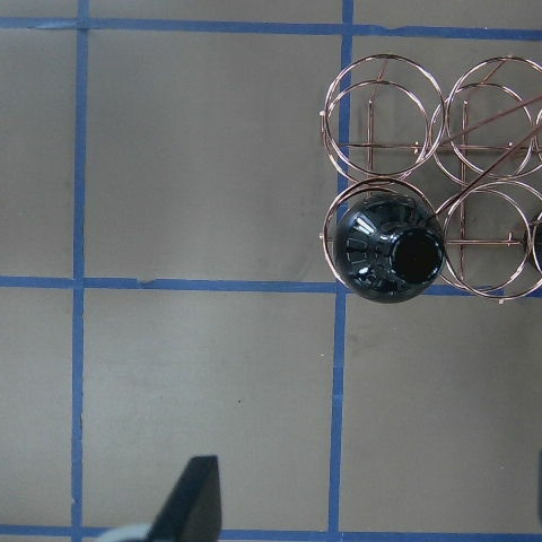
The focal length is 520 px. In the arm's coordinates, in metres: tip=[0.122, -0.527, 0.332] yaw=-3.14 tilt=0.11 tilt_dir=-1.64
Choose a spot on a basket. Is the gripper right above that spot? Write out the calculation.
Basket: at (492, 147)
Going straight down, the gripper lands at: (348, 337)
Error right in the picture ≈ 0.136 m
Error up in the picture ≈ 0.176 m
Picture right, in the arm's axes = (cos(yaw), sin(yaw)) = (cos(-3.14), sin(-3.14)) = (-1.000, -0.002)
Picture up, in the arm's axes = (-sin(yaw), cos(yaw)) = (0.002, -1.000)
Move = error right × picture right + error up × picture up = 0.136 × (-1.000, -0.002) + 0.176 × (0.002, -1.000) = (-0.136, -0.176) m
New position = tip + move = (0.122, -0.527) + (-0.136, -0.176) = (-0.014, -0.703) m
Length of the move = √((-0.136)² + (-0.176)²) = 0.222 m
Lined up (within 0.02 m)? 0.222 ≥ 0.02, so no
